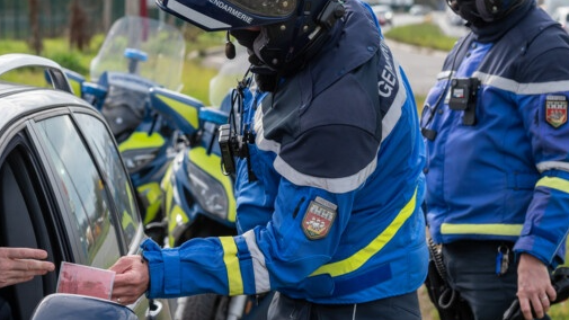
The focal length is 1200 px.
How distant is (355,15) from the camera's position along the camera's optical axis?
3.15 metres

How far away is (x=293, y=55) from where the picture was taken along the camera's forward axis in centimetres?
299

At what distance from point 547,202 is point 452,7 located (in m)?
0.79

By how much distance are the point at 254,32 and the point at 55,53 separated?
2158 centimetres

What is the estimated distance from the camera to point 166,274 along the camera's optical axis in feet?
9.33

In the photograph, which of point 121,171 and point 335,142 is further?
point 121,171

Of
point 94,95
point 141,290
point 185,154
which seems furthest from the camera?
point 94,95

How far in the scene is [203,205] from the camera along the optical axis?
553cm

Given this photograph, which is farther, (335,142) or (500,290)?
(500,290)

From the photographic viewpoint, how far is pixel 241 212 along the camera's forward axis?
3.20m

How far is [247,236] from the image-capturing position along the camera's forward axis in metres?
2.93

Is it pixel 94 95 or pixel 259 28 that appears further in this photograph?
pixel 94 95

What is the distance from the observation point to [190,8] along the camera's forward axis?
2.90m

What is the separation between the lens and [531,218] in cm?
387

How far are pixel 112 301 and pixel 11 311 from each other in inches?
22.1

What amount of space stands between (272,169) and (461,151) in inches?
48.2

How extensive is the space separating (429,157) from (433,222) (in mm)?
234

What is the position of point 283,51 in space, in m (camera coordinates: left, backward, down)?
(0.00, -2.97, -0.27)

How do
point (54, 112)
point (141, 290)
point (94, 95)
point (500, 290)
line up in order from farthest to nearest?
1. point (94, 95)
2. point (500, 290)
3. point (54, 112)
4. point (141, 290)

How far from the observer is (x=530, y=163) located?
405cm

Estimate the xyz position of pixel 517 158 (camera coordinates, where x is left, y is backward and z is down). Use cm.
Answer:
(-78, -405, -1)

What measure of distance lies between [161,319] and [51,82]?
925 mm

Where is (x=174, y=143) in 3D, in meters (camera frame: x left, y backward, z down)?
(0.63, -6.80, -0.09)
